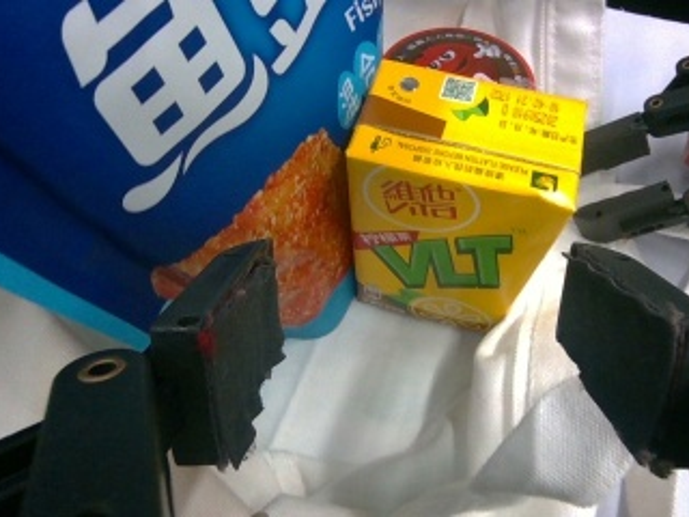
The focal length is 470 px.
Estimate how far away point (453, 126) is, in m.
0.131
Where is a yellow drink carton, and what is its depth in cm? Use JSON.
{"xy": [463, 210], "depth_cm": 13.5}
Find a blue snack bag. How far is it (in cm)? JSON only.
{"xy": [136, 130], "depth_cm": 8.6}
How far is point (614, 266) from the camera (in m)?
0.088
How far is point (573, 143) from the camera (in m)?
0.128
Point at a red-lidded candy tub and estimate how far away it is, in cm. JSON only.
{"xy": [459, 54], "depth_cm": 19.1}
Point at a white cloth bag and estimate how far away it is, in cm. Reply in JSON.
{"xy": [395, 431], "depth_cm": 19.6}
